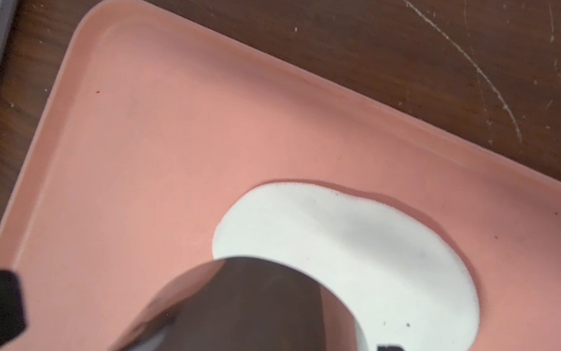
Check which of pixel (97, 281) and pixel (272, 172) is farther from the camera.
pixel (97, 281)
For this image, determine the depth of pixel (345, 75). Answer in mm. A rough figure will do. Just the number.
195
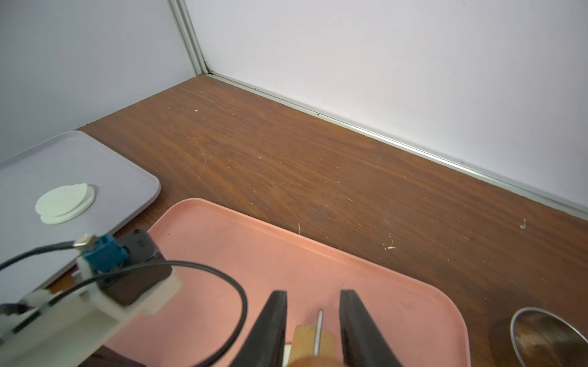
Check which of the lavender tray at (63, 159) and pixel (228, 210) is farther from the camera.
lavender tray at (63, 159)
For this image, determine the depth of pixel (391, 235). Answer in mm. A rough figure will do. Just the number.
283
